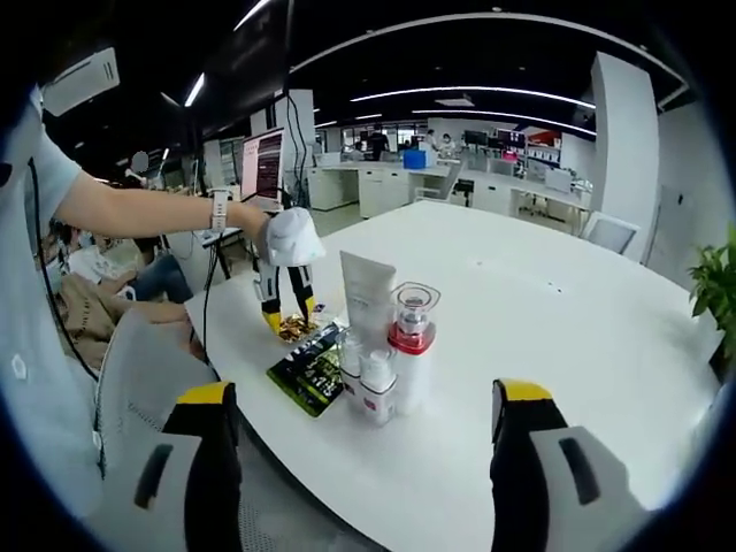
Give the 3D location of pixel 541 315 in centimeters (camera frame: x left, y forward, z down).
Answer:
(-34.7, 38.5, 7.8)

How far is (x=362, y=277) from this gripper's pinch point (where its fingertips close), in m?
0.105

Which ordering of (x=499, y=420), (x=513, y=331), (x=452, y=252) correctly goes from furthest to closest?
(x=452, y=252) → (x=513, y=331) → (x=499, y=420)

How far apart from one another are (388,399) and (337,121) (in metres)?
6.050

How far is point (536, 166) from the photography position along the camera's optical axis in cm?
327.6

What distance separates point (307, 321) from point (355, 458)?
0.251 metres

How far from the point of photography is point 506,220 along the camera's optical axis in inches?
36.24

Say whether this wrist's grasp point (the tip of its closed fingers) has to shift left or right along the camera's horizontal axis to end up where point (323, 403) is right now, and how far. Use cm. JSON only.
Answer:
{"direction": "left", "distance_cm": 6.4}

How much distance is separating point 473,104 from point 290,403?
6.206 m

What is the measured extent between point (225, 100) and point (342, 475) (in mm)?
952

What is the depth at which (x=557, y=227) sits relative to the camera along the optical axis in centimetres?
283.6

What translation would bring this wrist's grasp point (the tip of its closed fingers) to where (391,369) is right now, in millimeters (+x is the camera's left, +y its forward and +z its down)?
(-12, 77, 28)

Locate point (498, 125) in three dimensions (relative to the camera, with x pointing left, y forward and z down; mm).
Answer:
(-3082, 4205, -3494)

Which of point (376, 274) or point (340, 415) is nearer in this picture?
point (376, 274)

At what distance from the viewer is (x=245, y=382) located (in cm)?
30.3

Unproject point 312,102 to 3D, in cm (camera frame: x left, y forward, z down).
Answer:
(101.9, 369.4, -331.8)

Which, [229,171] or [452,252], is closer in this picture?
[452,252]

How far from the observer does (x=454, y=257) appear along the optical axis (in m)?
0.620

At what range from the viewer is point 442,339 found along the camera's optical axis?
36.6 centimetres

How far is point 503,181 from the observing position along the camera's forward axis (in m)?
2.223

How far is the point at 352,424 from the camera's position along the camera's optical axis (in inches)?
9.82

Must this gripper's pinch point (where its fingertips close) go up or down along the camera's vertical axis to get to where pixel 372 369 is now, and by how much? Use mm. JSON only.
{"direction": "down", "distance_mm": 26}

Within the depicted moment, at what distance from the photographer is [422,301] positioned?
192mm

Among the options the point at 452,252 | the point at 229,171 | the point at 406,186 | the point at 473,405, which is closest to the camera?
the point at 473,405

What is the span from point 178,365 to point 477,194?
2476 millimetres

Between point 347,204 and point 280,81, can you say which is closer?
point 280,81

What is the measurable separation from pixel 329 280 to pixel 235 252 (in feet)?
7.578
